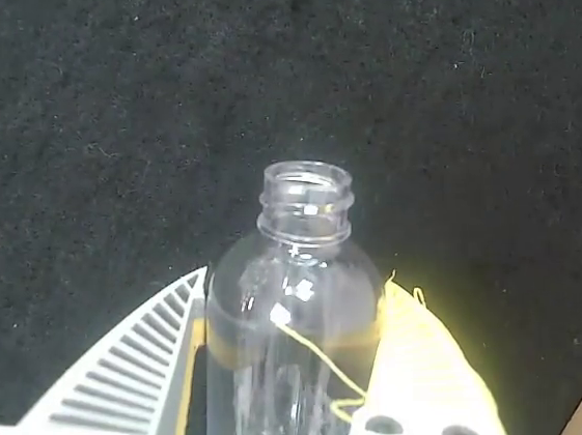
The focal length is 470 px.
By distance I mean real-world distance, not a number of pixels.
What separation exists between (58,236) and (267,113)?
9.2 centimetres

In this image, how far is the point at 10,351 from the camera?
16.3 centimetres

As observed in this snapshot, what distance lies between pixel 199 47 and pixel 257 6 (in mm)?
30

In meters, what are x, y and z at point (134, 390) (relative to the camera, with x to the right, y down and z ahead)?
(-0.032, 0.036, 0.096)

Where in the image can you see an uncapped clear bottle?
(301, 286)

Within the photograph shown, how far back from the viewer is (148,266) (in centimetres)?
17.4

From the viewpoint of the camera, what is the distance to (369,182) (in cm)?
19.3

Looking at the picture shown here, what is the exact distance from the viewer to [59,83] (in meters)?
0.179

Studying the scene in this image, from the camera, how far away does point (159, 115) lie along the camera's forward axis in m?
0.183

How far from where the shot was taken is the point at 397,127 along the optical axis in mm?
198

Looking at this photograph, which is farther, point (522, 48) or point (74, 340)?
point (522, 48)

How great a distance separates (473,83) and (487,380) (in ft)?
0.403

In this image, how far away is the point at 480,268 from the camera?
19.5 cm

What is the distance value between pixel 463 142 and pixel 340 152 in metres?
0.053

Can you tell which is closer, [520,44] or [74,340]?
[74,340]

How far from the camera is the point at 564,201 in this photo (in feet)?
0.672

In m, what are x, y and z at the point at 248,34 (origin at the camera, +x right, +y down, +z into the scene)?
(-0.017, -0.075, 0.194)
